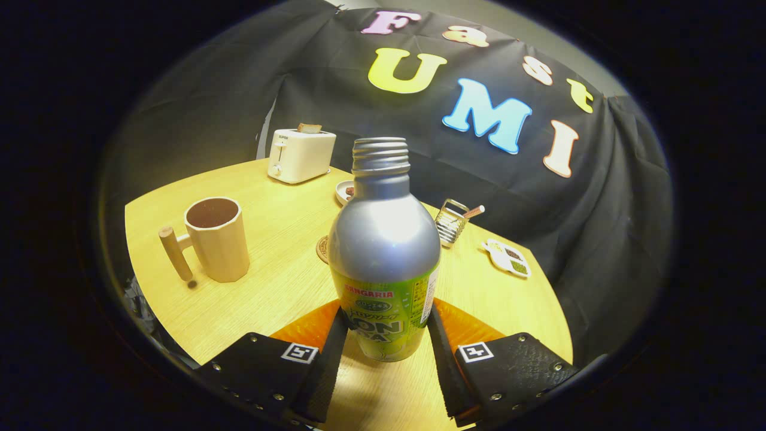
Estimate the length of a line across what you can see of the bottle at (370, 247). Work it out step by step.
True span ~ 5.4 cm
Edge pixels: (328, 244), (440, 254)
Apparent span = sqrt((440 - 328)**2 + (254 - 244)**2) = 112 px
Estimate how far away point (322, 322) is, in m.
0.101
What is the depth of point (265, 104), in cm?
70.3
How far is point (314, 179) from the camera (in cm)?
57.7
